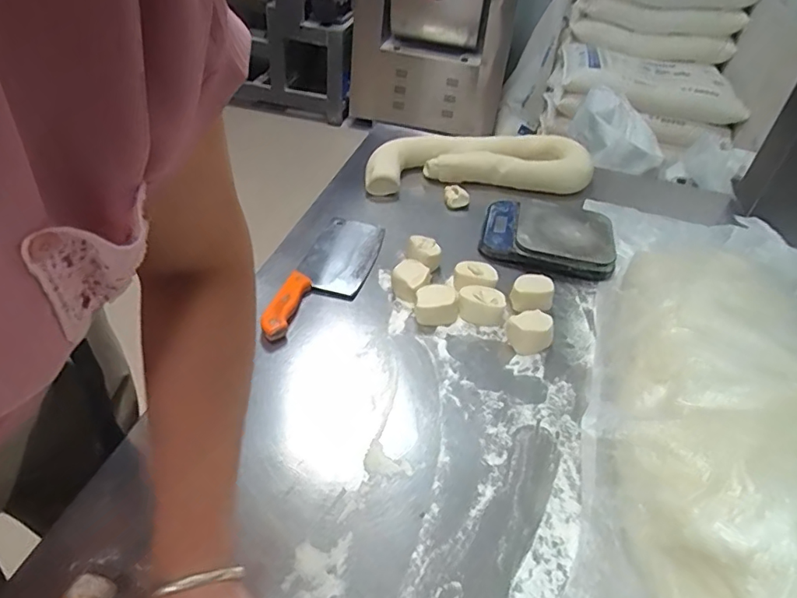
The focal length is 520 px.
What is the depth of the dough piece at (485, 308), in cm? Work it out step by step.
Edge pixels: (458, 306), (506, 306)
Real span ≈ 6.2 cm
Span in pixels = 506 - 458 = 48 px
Depth = focal length * real span / span in pixels = 520 * 6.2 / 48 = 67.2 cm
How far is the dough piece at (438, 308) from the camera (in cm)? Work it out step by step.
Edge pixels: (414, 306), (458, 306)
Real span ≈ 5.6 cm
Span in pixels = 458 - 414 = 44 px
Depth = focal length * real span / span in pixels = 520 * 5.6 / 44 = 66.2 cm
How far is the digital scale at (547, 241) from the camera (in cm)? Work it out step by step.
Edge pixels: (481, 232), (616, 254)
Real span ≈ 21.6 cm
Span in pixels = sqrt((616 - 481)^2 + (254 - 232)^2) = 137 px
Depth = focal length * real span / span in pixels = 520 * 21.6 / 137 = 82.0 cm
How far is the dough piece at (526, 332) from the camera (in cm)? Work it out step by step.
Edge pixels: (505, 331), (553, 331)
Real span ≈ 6.0 cm
Span in pixels = 553 - 505 = 48 px
Depth = focal length * real span / span in pixels = 520 * 6.0 / 48 = 65.0 cm
